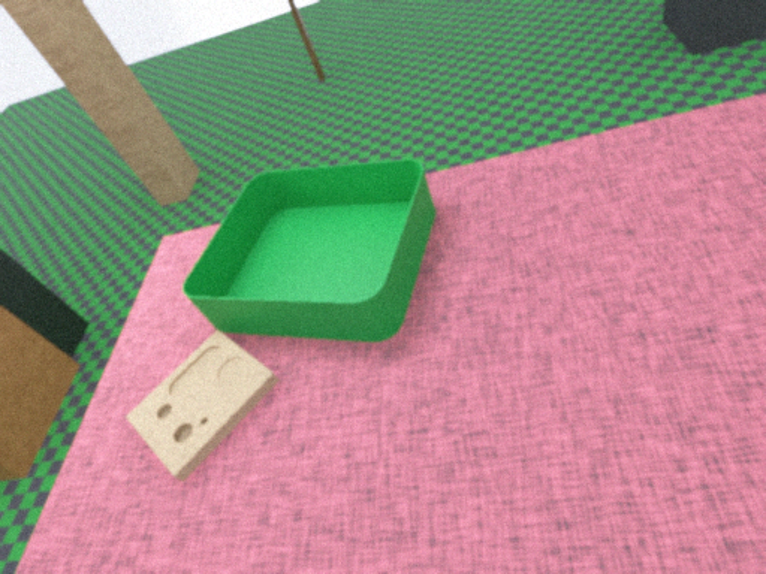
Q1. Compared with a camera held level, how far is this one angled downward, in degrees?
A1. 45

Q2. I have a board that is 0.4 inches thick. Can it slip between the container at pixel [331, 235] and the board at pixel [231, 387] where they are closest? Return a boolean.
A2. false

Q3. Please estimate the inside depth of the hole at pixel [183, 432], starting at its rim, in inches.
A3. 0.5

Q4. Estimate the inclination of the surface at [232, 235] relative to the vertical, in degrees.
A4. 0

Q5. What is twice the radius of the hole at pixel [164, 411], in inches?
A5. 0.9

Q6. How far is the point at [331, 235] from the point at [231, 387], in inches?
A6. 12.3

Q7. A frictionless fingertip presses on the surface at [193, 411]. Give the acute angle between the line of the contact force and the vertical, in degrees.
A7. 0

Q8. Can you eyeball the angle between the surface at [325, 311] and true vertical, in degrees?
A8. 0

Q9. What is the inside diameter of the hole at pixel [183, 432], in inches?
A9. 1.1

